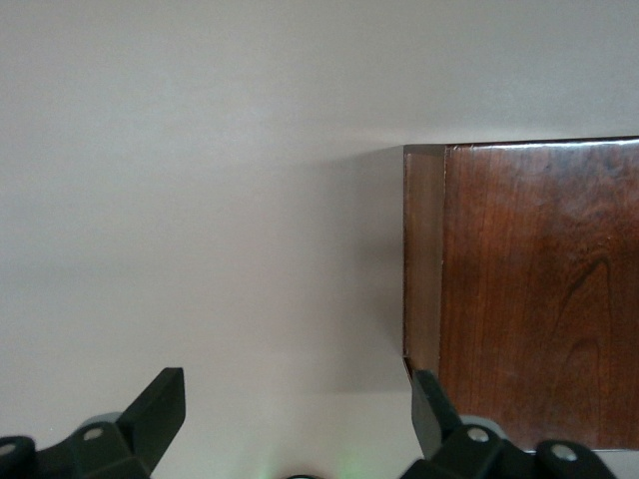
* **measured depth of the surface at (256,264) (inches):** 24.2
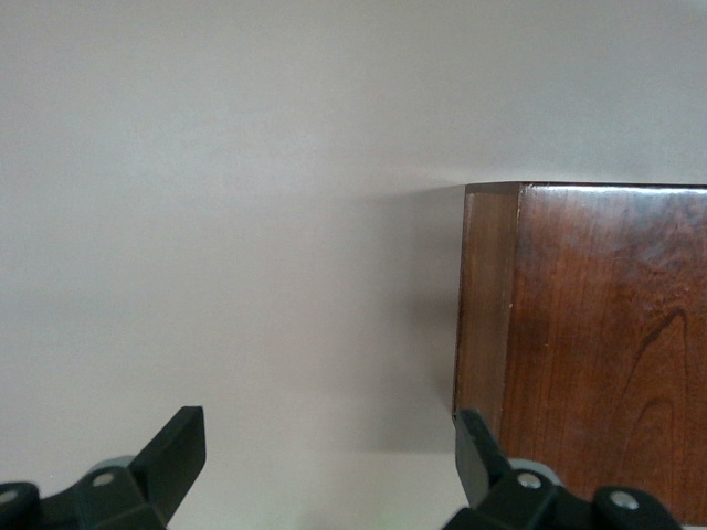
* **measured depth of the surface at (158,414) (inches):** 26.0
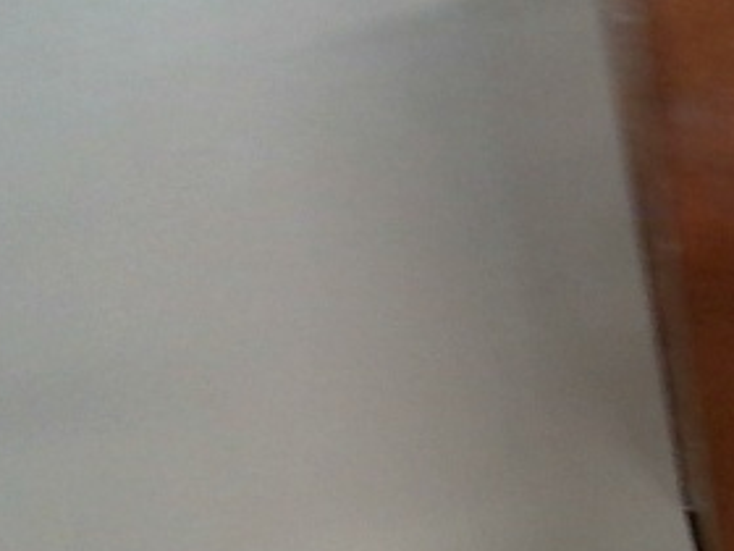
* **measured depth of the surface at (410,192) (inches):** 23.3
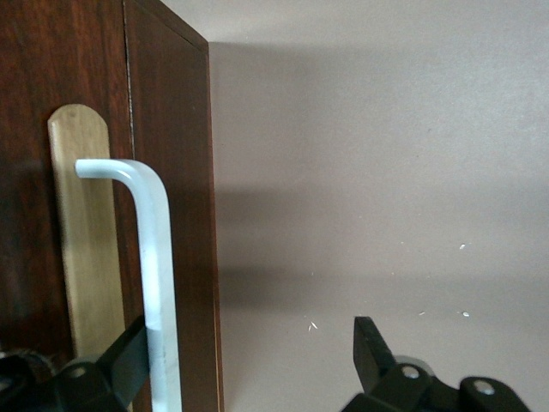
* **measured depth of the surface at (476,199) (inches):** 9.7
